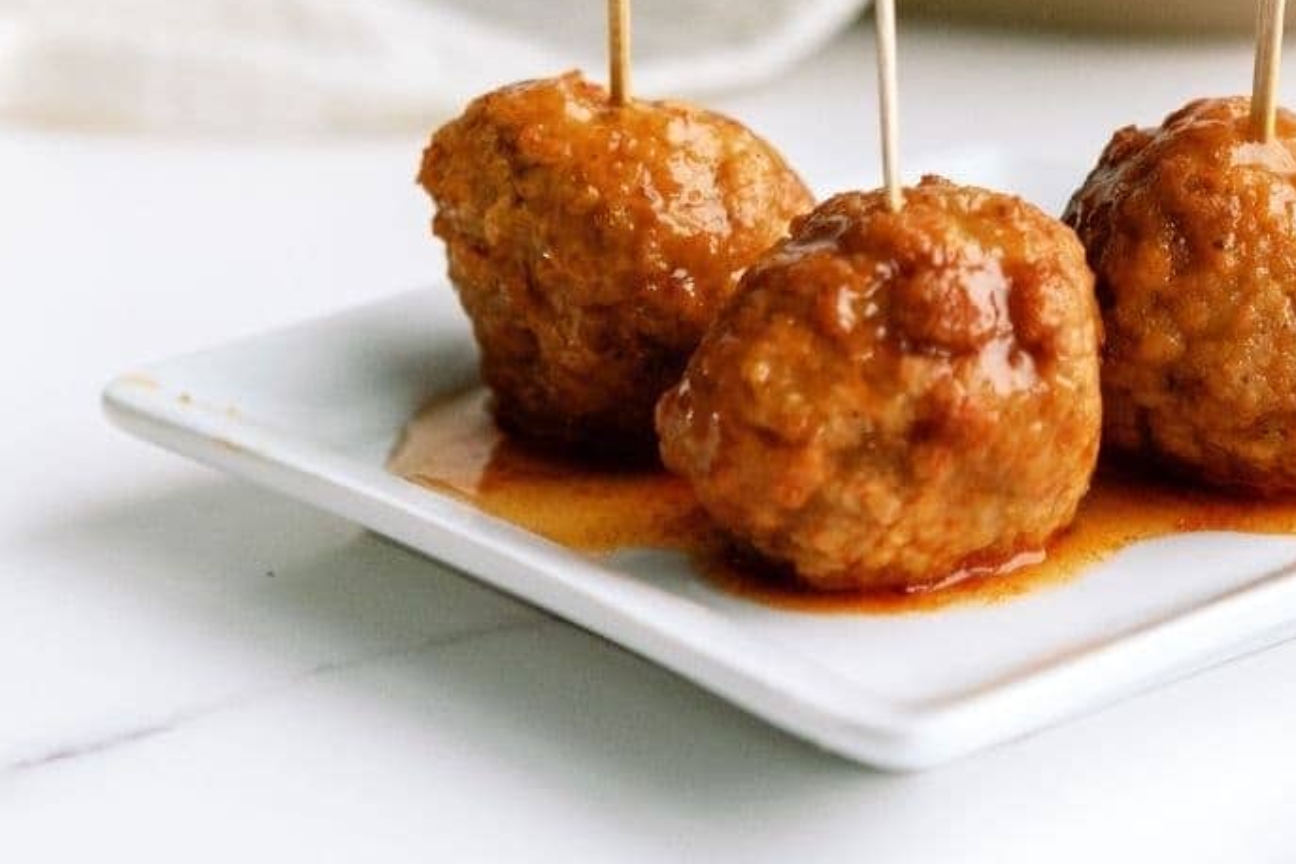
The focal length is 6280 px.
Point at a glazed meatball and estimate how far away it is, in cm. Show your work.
Position in the image: (897, 391)
Edge pixels: (710, 514), (1085, 268)
Span in pixels = √((1085 - 710)² + (514 - 268)²) = 448 px
True span ≈ 4.8 cm
Distance = focal length × true span / span in pixels = 6280 × 4.8 / 448 = 67.3 cm
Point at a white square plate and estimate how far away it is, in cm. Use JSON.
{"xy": [915, 655], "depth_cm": 66.6}
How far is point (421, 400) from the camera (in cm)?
74.2
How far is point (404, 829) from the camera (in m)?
0.669
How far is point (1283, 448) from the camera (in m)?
0.703
